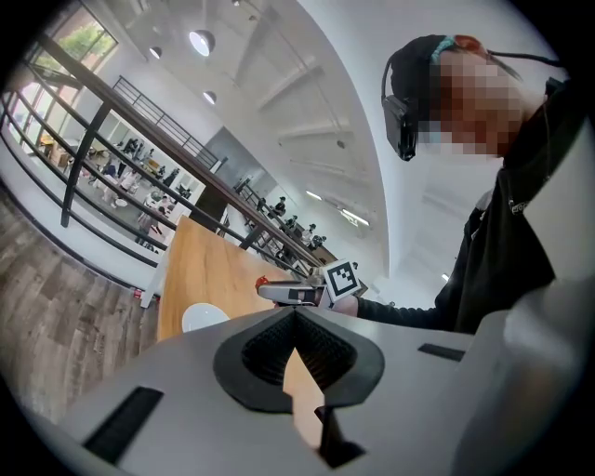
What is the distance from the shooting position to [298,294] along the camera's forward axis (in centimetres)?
27.0

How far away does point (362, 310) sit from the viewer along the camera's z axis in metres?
0.291

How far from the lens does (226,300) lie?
0.432 m

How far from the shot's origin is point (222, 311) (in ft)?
1.212

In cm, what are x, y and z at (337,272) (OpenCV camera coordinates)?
(8.2, 6.8, 27.4)

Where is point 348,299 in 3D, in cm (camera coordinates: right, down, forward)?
(11.6, 13.6, 29.1)

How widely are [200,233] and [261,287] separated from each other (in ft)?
1.690

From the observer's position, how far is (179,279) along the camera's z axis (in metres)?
0.331

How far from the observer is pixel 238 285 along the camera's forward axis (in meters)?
0.555

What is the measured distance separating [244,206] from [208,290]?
0.513 meters

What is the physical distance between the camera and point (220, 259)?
58.8cm

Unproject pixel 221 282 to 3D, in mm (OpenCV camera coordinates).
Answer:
(-281, 162, 484)

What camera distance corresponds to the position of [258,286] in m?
0.273

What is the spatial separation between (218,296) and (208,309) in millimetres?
85

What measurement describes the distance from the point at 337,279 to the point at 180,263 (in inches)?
18.24

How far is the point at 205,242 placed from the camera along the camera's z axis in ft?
1.918
